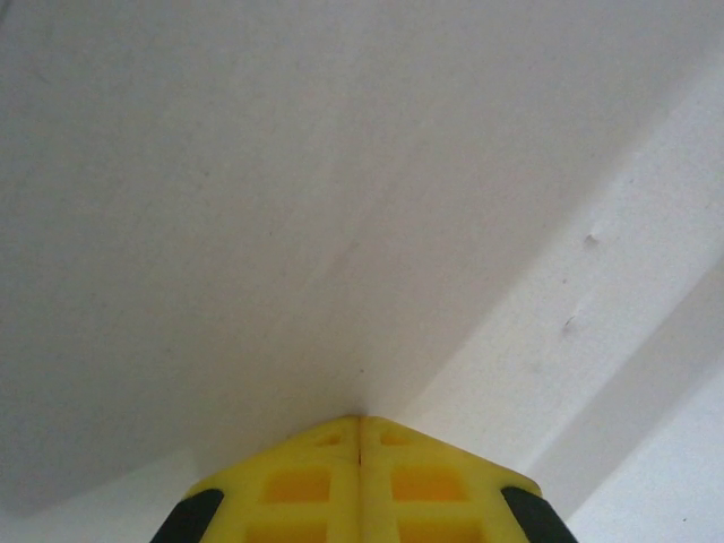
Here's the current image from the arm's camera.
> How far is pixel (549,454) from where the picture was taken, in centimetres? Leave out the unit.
12.4
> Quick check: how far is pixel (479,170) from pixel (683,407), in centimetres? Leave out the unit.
12.3
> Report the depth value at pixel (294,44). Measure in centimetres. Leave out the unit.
5.7
